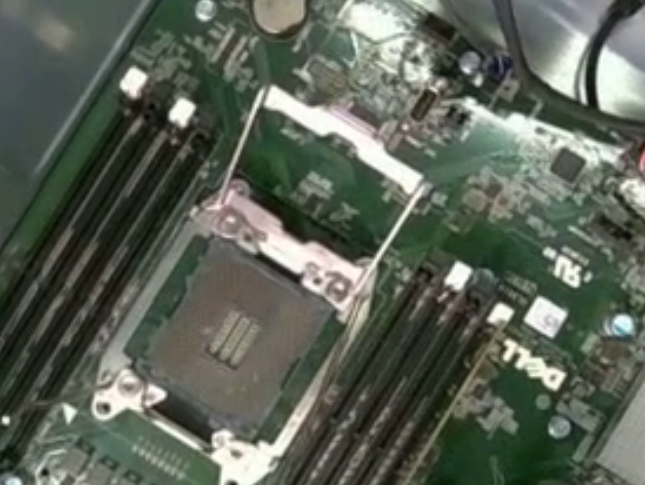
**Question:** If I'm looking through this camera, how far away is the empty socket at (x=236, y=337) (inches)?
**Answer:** Roughly 13.5 inches.

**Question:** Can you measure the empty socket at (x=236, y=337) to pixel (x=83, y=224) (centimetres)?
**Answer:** Roughly 7.0 centimetres.

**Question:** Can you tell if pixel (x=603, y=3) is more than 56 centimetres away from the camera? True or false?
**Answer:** False.

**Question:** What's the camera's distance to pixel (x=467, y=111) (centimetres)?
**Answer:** Roughly 35.8 centimetres.

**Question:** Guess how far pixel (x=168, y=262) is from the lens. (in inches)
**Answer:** Roughly 13.6 inches.

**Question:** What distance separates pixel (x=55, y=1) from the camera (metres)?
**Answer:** Roughly 0.285 metres.

